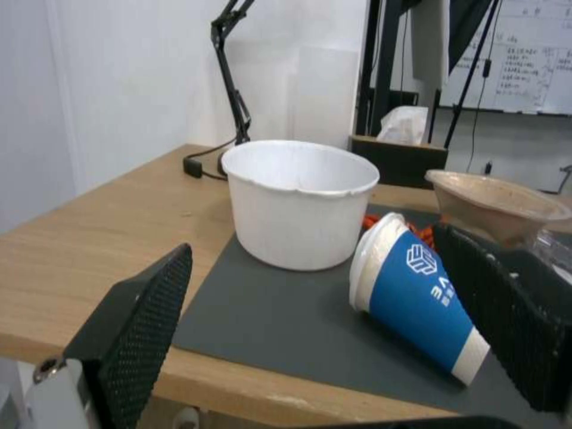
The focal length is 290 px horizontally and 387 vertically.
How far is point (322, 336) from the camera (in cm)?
29.1
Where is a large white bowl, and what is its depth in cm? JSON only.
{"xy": [300, 194], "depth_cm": 32.7}
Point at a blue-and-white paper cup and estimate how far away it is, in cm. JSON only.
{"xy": [400, 283], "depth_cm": 25.8}
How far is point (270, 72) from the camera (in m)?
0.79
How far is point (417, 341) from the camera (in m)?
0.26
